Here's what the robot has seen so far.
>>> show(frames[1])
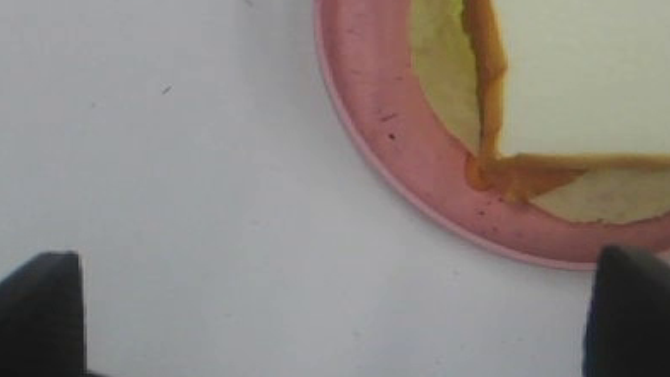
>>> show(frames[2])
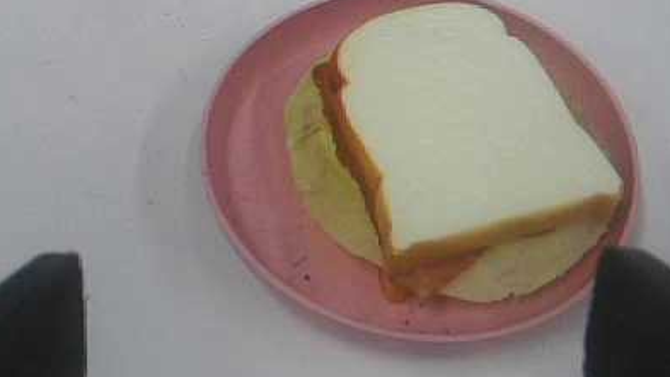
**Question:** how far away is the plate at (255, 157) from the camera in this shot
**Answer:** 16.7 in

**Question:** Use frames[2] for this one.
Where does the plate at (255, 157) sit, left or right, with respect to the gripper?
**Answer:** Left

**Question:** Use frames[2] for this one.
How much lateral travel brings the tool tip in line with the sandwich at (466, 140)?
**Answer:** Right: 2.4 in

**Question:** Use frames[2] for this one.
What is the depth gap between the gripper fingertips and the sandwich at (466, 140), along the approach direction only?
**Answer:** 9.4 in

